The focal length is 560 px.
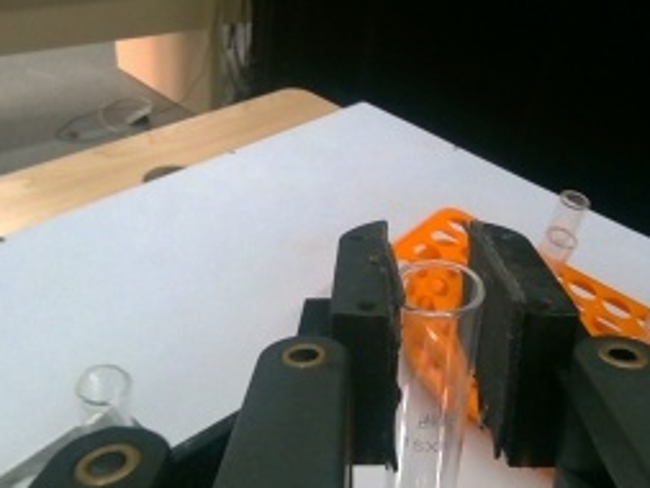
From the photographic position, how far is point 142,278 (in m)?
0.366

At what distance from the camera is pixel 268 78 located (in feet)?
4.777

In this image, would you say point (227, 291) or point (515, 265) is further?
point (227, 291)

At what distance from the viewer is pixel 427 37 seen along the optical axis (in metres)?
1.236

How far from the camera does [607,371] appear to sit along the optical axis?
0.218 feet

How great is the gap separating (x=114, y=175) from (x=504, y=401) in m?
0.467

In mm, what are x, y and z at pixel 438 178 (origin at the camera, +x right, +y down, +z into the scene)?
(107, -61, 518)

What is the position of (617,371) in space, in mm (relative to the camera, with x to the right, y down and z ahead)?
(37, 16, 66)

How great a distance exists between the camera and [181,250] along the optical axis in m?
0.394

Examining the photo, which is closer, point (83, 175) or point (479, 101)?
point (83, 175)

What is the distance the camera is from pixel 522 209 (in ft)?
1.624

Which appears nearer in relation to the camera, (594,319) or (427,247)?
(594,319)

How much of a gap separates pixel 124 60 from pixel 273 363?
230.2 cm

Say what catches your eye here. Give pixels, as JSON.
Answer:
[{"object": "glass tube", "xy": [432, 404]}]

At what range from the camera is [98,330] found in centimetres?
32.8

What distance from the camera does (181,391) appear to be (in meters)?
0.300

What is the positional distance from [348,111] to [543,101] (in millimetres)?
653

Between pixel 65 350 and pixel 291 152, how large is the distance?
0.276 metres
